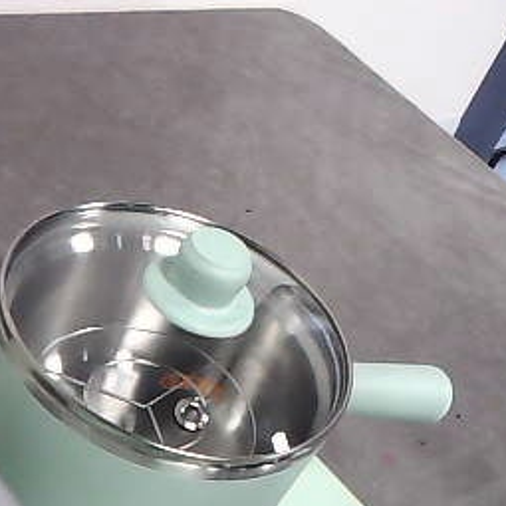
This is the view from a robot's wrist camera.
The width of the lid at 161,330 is 0.102 m.
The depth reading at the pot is 0.374 m.
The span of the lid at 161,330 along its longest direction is 0.152 m.
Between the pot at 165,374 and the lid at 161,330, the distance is 0.018 m.
